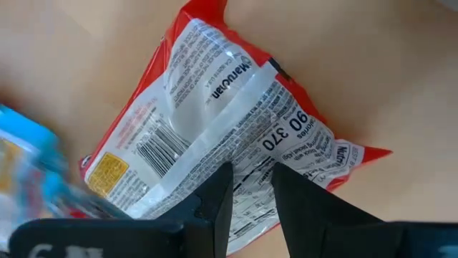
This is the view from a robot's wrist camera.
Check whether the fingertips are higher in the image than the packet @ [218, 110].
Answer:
no
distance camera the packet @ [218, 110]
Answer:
approximately 4.1 inches
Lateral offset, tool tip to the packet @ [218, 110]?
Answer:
left by 0.6 inches
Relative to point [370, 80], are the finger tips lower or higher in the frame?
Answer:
lower
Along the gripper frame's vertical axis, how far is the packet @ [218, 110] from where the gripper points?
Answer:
up by 1.1 inches
